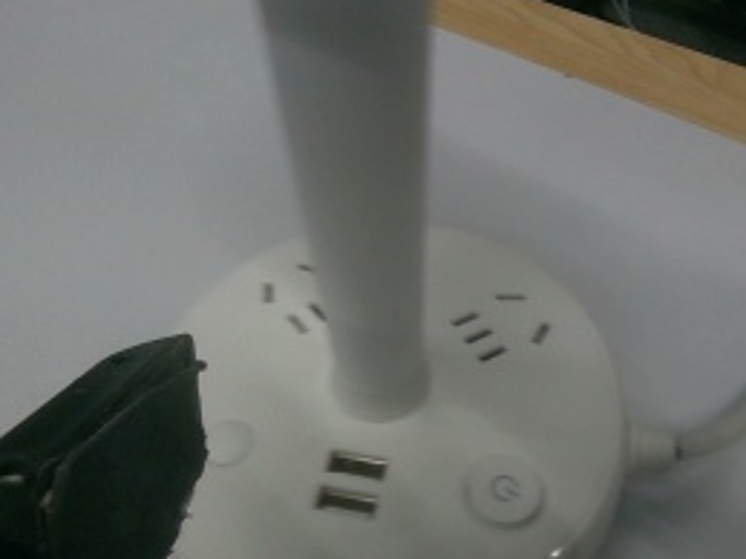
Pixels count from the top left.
I'm curious how wide the round button at [502, 482] is. [centimeters] Reply in plain English.
Answer:
The real width of the round button at [502, 482] is roughly 1.6 centimetres.
Distance of the round button at [502, 482] from the lens, in centimeters? Reply in plain English.
Answer:
Measured from the camera, the round button at [502, 482] is 13.4 centimetres away.
